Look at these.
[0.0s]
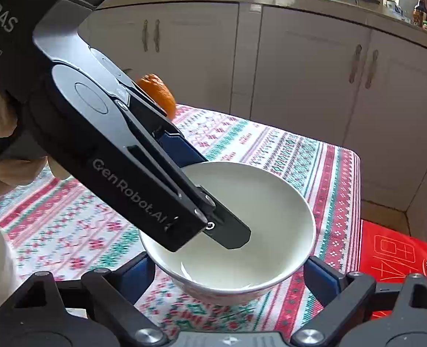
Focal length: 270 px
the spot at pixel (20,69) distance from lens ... 7.7 centimetres
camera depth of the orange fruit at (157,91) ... 39.3 centimetres
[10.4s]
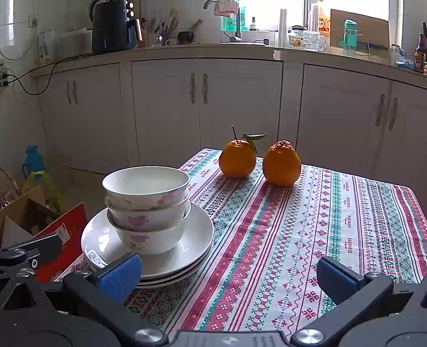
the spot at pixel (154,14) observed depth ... 156.3 centimetres
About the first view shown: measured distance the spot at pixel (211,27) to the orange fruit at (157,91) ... 68.3 centimetres
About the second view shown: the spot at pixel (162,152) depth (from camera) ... 141.6 centimetres
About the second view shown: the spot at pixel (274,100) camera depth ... 111.7 centimetres
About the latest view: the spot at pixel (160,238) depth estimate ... 30.7 centimetres
